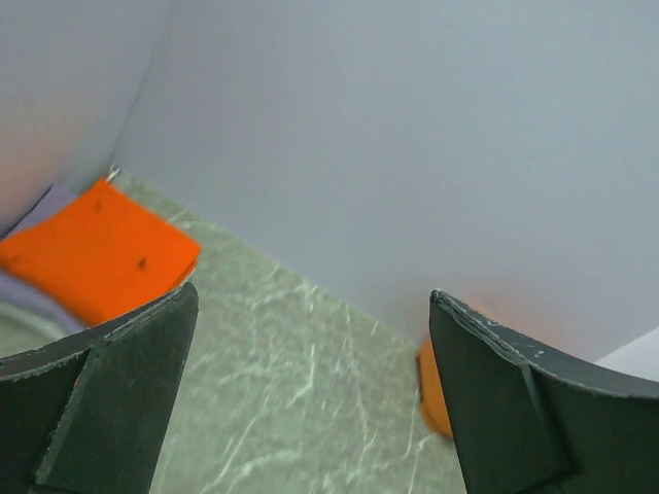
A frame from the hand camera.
the spot at (632, 411) z-depth	2 inches
the spot at (362, 69) z-depth	26 inches
the spot at (496, 362) z-depth	4 inches
the spot at (170, 259) z-depth	24 inches
the spot at (38, 162) z-depth	21 inches
the spot at (184, 479) z-depth	20 inches
